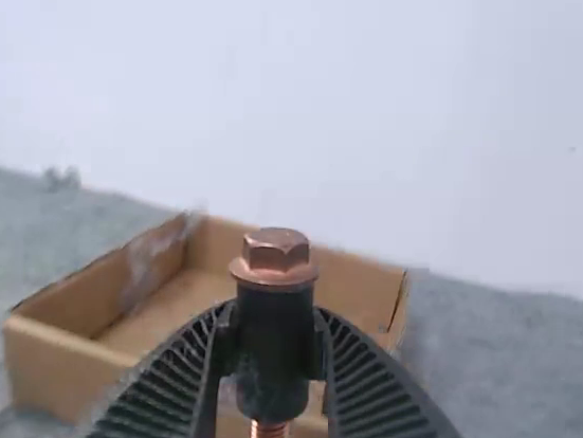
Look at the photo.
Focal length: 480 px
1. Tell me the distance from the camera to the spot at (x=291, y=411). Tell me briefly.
12.0 cm.
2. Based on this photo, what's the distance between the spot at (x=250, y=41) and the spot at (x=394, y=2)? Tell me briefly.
About 12.0 cm apart.
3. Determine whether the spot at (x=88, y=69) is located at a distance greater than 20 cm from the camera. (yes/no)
Yes.
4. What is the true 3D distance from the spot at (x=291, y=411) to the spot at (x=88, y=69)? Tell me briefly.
Around 42.1 cm, point to point.
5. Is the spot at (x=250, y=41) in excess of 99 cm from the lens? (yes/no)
No.
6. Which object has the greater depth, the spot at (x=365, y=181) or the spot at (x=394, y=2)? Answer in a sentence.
That would be the spot at (x=365, y=181).
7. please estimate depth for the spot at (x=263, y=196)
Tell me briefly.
About 45.1 cm.
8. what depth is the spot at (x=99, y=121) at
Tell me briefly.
Somewhere near 46.3 cm.
